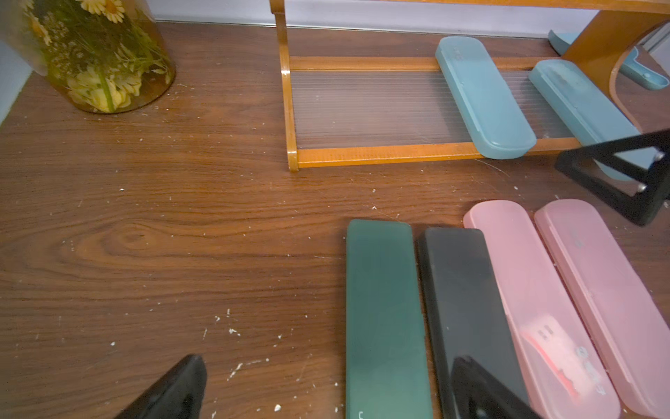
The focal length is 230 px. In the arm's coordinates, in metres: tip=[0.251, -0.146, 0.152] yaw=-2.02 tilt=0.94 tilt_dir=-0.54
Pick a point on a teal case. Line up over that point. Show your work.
Teal case: at (387, 364)
Spot straight below the gripper: (317, 355)
Offset right in the image ≈ 0.058 m
Offset up in the image ≈ -0.007 m
Image right, in the arm's axes = (cos(yaw), sin(yaw)) = (cos(-2.02), sin(-2.02)) = (-0.434, -0.901)
Image up, in the arm's axes = (-sin(yaw), cos(yaw)) = (0.901, -0.434)
Move = offset right * image right + offset up * image up = 0.058 * (-0.434, -0.901) + (-0.007) * (0.901, -0.434) = (-0.031, -0.049) m
Goal = tip + move = (0.251, -0.146) + (-0.031, -0.049) = (0.220, -0.195) m
Distance to move = sqrt((-0.031)^2 + (-0.049)^2) = 0.058 m
Lined up before the move (within 0.02 m)? 0.058 >= 0.02, so no
